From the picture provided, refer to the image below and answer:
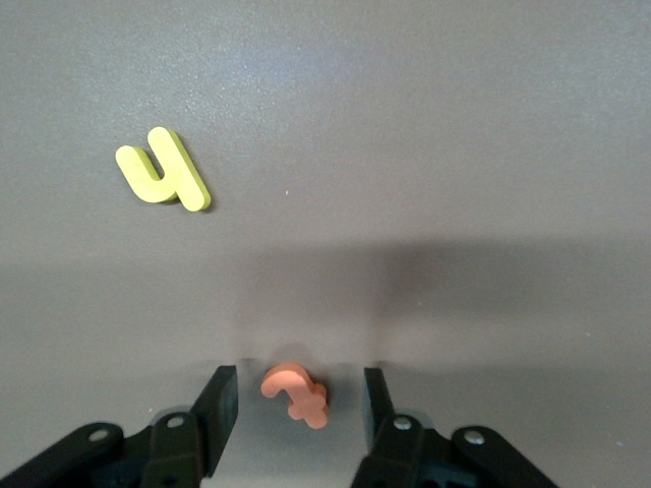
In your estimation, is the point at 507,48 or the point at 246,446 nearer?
the point at 507,48

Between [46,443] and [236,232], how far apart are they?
0.131 metres

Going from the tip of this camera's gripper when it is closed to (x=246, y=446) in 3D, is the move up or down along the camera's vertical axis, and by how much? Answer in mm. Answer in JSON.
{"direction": "down", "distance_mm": 29}

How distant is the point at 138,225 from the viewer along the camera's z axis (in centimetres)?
15.8

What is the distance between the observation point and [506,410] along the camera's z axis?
0.545 ft

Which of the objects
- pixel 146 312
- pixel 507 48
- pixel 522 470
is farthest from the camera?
pixel 146 312

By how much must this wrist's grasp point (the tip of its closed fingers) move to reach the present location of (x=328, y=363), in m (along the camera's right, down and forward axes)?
(0.011, -0.010, 0.001)

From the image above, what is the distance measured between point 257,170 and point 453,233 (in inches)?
3.16

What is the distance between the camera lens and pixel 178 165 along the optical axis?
14.6 centimetres

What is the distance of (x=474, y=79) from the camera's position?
14.6cm

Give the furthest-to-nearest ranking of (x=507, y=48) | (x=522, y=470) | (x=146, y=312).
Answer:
(x=146, y=312), (x=507, y=48), (x=522, y=470)

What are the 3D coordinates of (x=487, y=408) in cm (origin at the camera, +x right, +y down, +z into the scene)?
(6.8, 6.9, 16.6)

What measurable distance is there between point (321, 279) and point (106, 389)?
10.7 cm

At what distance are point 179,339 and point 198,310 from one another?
0.051ft

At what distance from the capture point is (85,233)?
0.523 ft

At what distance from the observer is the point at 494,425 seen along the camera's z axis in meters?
0.167

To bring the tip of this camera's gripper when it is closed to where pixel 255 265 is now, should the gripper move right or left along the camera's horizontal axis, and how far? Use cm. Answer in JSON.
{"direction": "left", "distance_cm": 1.8}

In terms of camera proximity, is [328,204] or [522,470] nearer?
[522,470]

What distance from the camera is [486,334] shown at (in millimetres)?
161

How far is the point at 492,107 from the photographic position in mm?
147

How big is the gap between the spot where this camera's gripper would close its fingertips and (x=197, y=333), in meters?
0.049

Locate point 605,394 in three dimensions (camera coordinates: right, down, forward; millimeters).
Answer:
(116, 63, 163)

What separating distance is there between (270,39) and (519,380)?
0.169 m

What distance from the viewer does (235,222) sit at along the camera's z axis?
0.157m

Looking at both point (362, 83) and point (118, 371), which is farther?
point (118, 371)

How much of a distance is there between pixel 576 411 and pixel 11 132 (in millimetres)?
257

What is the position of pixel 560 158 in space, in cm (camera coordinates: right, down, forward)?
(8.9, -3.3, 14.9)
